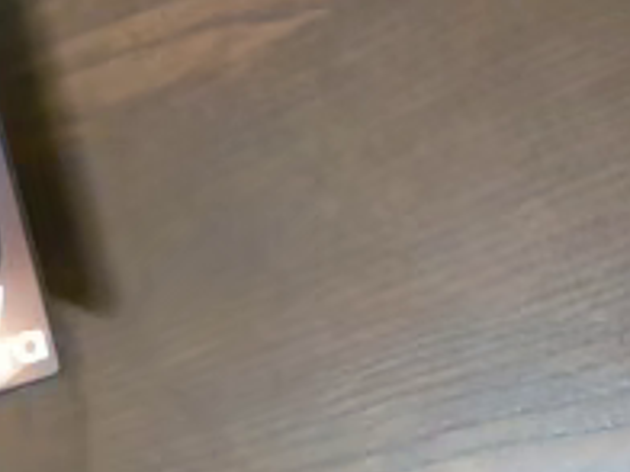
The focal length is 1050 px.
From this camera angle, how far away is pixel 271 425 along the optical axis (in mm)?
383

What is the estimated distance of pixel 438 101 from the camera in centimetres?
35.9

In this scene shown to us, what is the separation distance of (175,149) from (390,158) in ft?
0.28

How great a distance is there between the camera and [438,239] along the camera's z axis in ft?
1.18

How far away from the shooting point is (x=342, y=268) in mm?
372

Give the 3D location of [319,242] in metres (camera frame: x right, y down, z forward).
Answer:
(0.002, 0.002, 0.375)

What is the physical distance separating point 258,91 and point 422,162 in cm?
6.7

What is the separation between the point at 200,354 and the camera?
39.1cm

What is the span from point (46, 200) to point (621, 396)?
227 mm

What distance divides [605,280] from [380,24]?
0.383ft

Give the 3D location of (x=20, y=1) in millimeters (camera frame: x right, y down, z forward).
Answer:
(-119, -95, 415)

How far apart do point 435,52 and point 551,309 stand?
0.10m

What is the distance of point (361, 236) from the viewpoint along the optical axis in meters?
0.37

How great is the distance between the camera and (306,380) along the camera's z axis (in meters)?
0.38

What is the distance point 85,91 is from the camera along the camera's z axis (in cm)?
40.5

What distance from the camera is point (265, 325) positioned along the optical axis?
0.38 m

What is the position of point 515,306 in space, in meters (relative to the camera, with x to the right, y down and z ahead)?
(0.067, 0.023, 0.352)

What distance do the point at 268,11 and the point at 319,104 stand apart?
0.04 m
